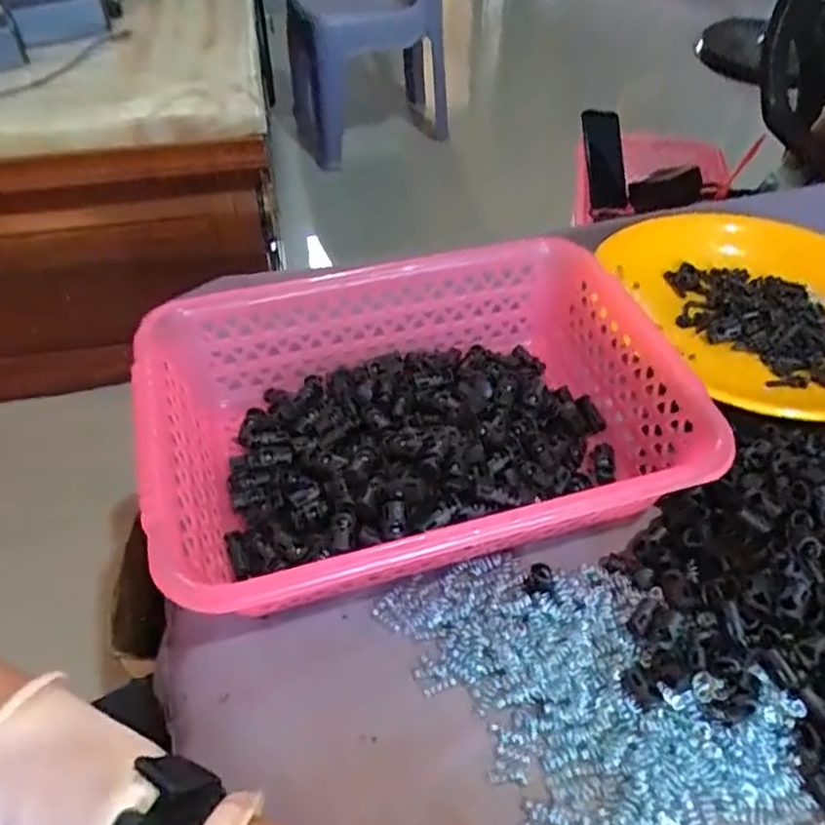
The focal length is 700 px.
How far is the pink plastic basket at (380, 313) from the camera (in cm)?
41.8
